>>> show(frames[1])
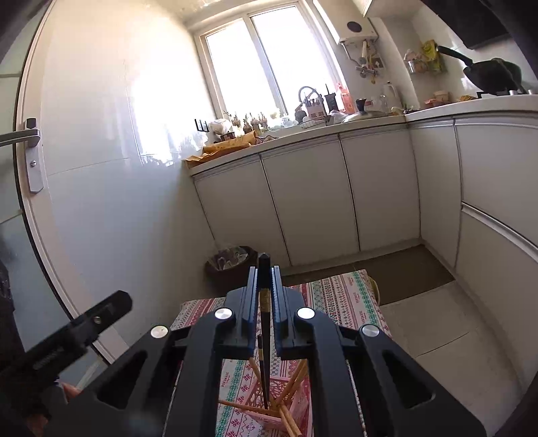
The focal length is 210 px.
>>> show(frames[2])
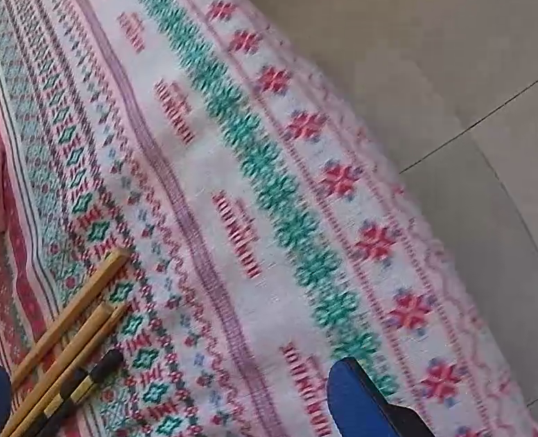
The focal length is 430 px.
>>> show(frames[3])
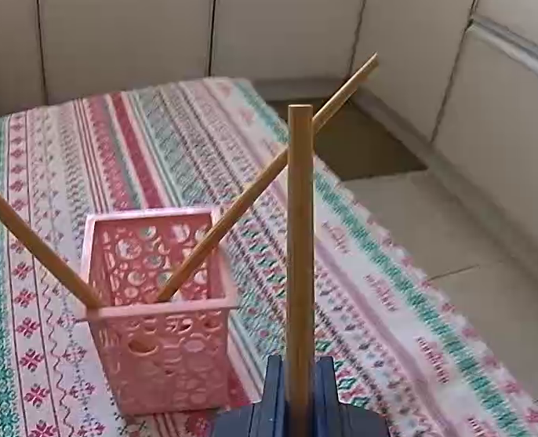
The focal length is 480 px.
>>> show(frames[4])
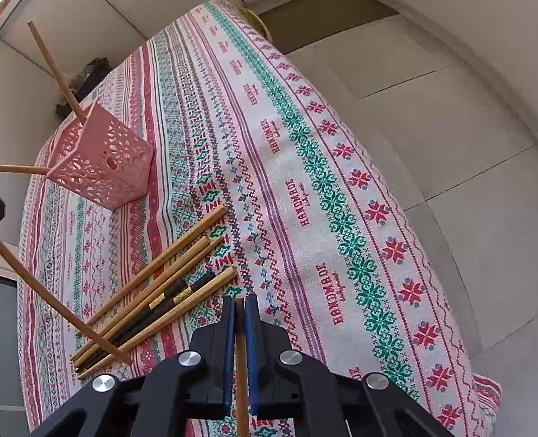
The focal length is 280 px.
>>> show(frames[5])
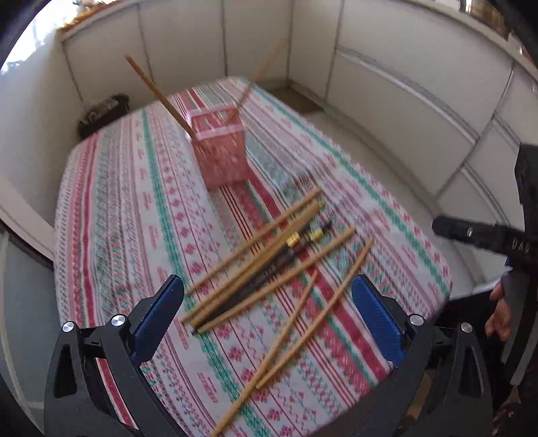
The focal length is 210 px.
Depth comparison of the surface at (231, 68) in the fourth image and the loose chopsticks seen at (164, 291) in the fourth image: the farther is the surface at (231, 68) in the fourth image.
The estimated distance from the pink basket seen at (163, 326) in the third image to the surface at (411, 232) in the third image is 79.4 centimeters.
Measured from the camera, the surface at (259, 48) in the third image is 117.3 centimeters away.
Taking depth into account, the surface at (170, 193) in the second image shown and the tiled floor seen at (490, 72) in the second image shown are 44.2 centimeters apart.
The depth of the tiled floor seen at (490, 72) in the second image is 45.0 centimeters.
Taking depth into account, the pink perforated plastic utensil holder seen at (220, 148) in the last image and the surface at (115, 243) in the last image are 21.7 centimeters apart.
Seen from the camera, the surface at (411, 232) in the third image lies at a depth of 94.4 centimeters.
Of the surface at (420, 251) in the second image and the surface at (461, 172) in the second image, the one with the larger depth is the surface at (461, 172) in the second image.
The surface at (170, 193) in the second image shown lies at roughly 20.0 centimeters from the camera.
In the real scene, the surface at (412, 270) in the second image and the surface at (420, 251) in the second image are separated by 0.9 centimeters, point to point.
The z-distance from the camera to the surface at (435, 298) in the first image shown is 63.8 centimeters.
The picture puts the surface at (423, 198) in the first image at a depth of 86.6 centimeters.
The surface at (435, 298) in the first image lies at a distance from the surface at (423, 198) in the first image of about 52.6 centimeters.
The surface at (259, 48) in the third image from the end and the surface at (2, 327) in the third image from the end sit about 101.5 centimeters from each other.
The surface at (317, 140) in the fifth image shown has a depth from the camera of 38.3 centimeters.
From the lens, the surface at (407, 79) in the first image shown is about 86.6 centimeters away.
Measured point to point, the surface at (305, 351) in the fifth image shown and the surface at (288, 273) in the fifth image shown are 9.6 centimeters apart.
